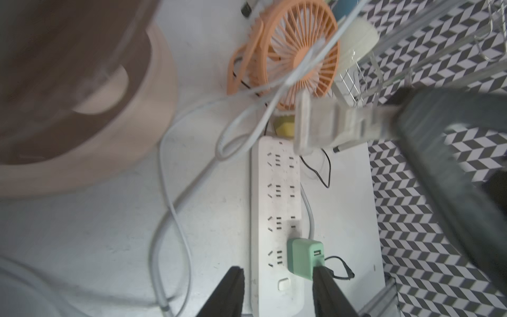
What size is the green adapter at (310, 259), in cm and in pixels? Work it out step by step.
Physical span ≈ 5.1 cm
Opposite edges: (287, 259), (324, 259)
Apparent span = 324 − 287 = 37 px
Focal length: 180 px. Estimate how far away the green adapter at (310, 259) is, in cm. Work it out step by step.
Distance = focal length × physical span / apparent span = 180 × 5.1 / 37 = 24.8 cm
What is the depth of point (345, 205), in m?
0.467
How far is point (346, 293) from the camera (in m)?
0.402
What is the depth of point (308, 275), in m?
0.230
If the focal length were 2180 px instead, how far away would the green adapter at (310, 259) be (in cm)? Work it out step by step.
Distance = focal length × physical span / apparent span = 2180 × 5.1 / 37 = 300.5 cm
